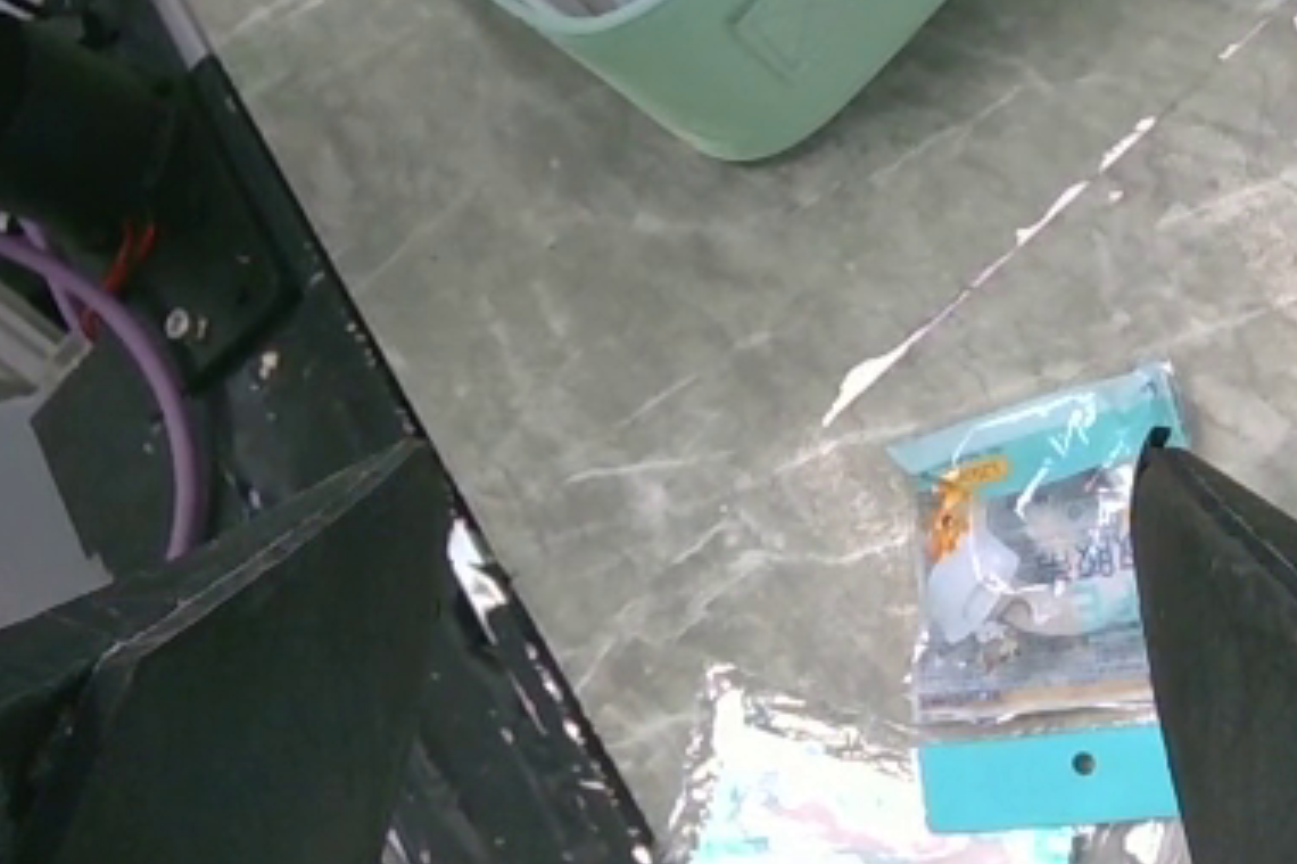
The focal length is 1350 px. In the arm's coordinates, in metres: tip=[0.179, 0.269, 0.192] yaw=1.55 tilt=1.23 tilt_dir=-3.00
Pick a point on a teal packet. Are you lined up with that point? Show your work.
Teal packet: pixel (1032, 667)
Spot straight below the gripper: (1151, 621)
Error right in the picture ≈ -0.027 m
Error up in the picture ≈ -0.010 m
Picture right, in the arm's axes = (cos(yaw), sin(yaw)) = (cos(1.55), sin(1.55)) = (0.021, 1.000)
Picture up, in the arm's axes = (-sin(yaw), cos(yaw)) = (-1.000, 0.021)
Move = error right · picture right + error up · picture up = -0.027 · (0.021, 1.000) + (-0.010) · (-1.000, 0.021) = (0.009, -0.027) m
Goal = tip + move = (0.179, 0.269) + (0.009, -0.027) = (0.188, 0.242) m
Length of the move = √(0.009² + (-0.027)²) = 0.028 m
Lined up (within 0.02 m)? 0.028 ≥ 0.02, so no
